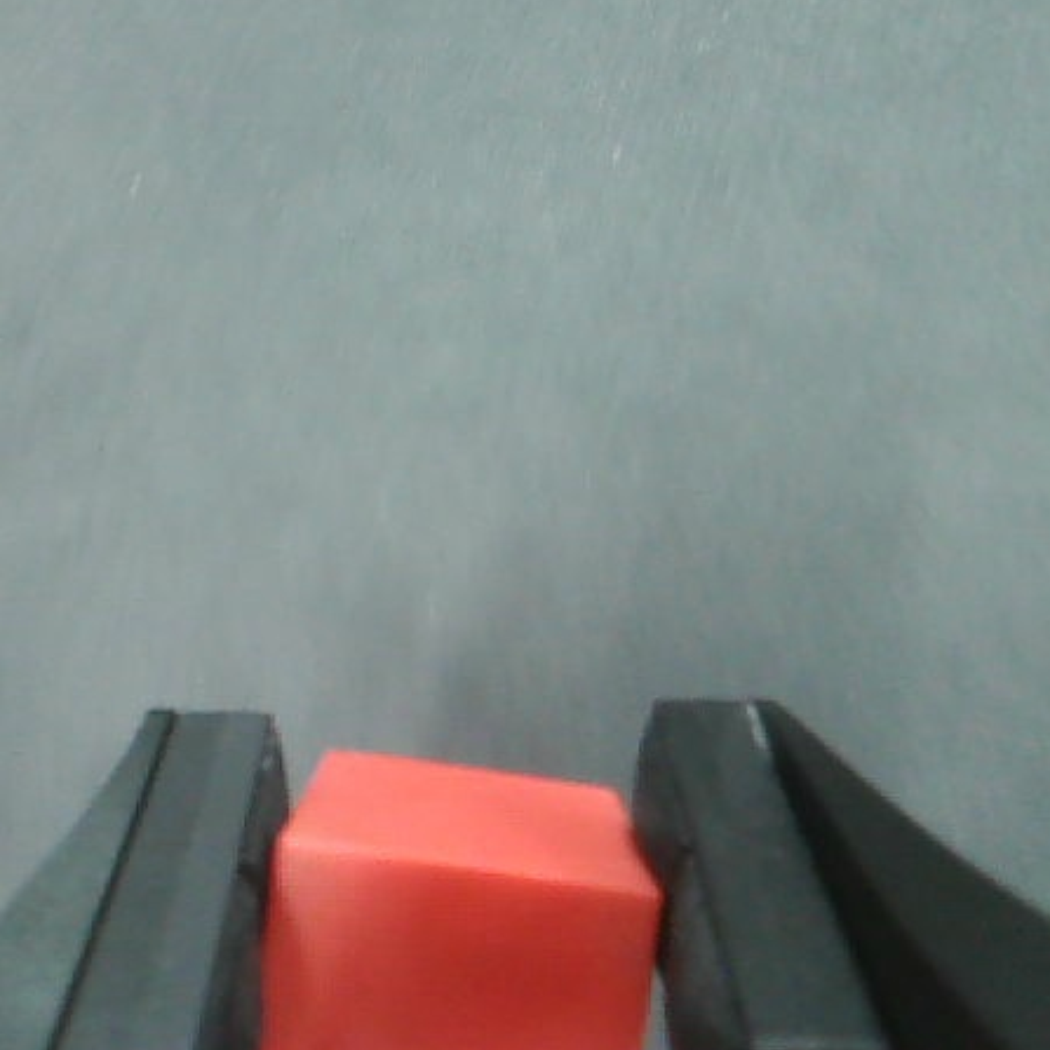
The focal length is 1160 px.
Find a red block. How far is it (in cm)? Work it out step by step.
Location: (461, 924)
Edges: (272, 910), (657, 919)
Size in the image = sqrt((657 - 272)^2 + (919 - 910)^2) = 385 px
Real size: about 3.2 cm
Distance = focal length * real size / size in the image = 1160 * 3.2 / 385 = 9.6 cm
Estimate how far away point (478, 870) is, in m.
0.098
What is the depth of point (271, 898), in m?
0.097
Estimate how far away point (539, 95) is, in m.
0.362
